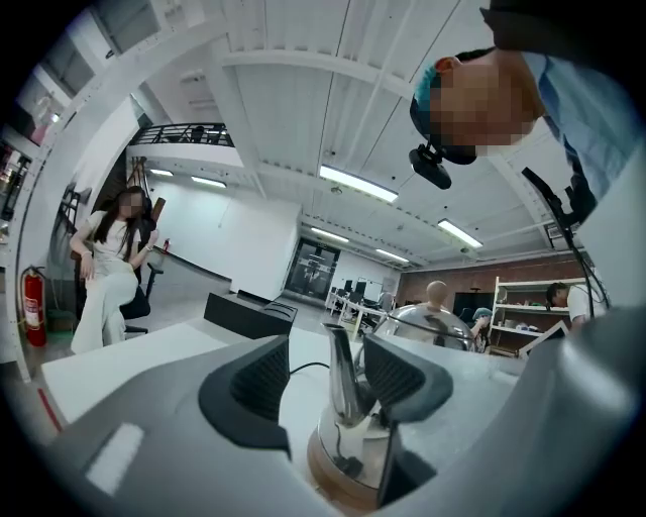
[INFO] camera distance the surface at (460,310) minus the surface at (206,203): -1.6 feet
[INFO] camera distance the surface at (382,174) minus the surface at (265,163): -1.5 feet
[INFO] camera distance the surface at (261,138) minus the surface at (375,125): 1.9 feet
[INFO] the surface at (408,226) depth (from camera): 10.8 feet
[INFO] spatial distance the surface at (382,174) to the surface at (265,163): 7.1 feet
